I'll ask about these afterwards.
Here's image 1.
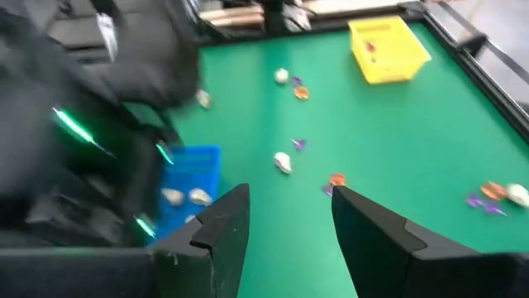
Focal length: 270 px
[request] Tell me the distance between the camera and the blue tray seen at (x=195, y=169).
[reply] The camera is 16.7 inches from the blue tray seen at (x=195, y=169).
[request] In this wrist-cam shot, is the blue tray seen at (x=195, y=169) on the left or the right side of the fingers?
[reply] That's left.
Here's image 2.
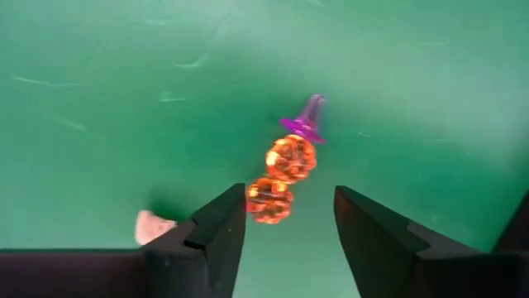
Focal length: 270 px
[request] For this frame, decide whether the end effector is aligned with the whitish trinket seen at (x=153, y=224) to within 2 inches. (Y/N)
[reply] N
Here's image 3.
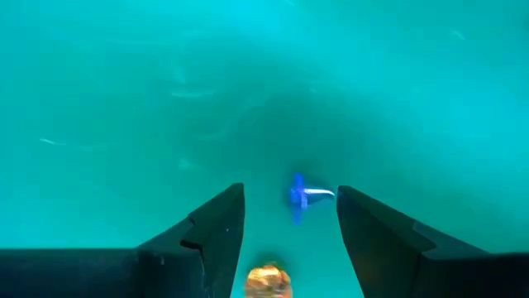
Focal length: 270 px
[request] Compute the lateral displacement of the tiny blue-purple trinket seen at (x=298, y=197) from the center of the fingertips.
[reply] It's 0.2 inches right.
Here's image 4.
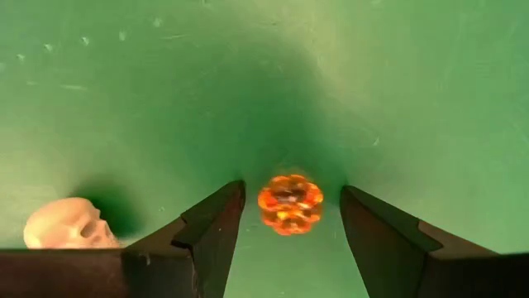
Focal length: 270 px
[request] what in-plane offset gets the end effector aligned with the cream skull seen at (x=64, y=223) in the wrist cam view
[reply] The offset is 3.2 inches left and 0.0 inches down.
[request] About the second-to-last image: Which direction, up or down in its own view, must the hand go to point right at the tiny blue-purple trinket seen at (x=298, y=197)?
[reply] In the picture, down.
